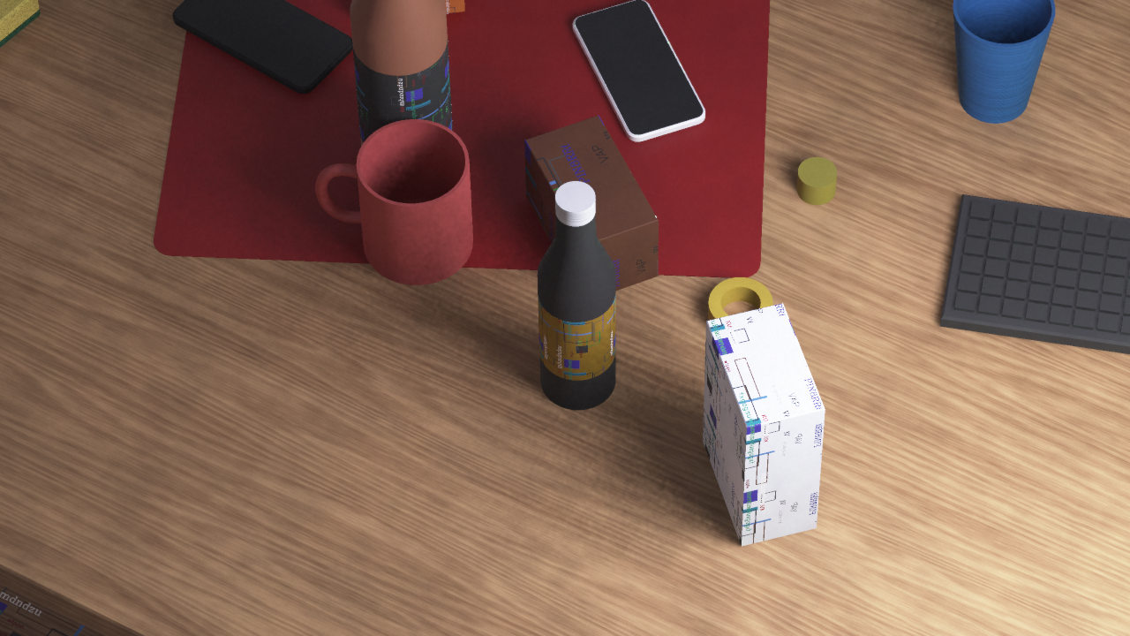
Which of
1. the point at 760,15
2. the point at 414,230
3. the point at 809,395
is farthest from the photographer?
the point at 760,15

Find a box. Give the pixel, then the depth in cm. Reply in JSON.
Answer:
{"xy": [612, 186], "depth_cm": 304.9}

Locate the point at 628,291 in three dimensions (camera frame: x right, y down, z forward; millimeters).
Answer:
(51, -21, 3079)

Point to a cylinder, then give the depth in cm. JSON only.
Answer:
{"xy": [817, 180], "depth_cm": 311.7}

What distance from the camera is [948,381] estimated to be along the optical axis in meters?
3.02

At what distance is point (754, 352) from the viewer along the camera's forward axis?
9.331 ft

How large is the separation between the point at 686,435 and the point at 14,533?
0.53 m

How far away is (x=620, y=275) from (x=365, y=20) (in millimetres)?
291

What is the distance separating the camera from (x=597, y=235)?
302.0cm

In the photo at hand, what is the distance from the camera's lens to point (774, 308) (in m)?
2.87

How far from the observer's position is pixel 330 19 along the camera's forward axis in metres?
3.26

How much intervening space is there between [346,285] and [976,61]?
546 millimetres

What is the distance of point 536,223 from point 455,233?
0.09 metres

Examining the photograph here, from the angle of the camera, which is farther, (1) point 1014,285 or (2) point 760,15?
(2) point 760,15

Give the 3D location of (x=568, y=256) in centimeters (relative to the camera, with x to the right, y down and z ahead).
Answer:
(0.2, -4.6, 287.7)

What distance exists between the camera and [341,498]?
296.1 centimetres

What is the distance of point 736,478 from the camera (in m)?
2.89

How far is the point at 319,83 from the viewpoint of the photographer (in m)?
3.21

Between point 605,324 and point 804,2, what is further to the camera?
point 804,2
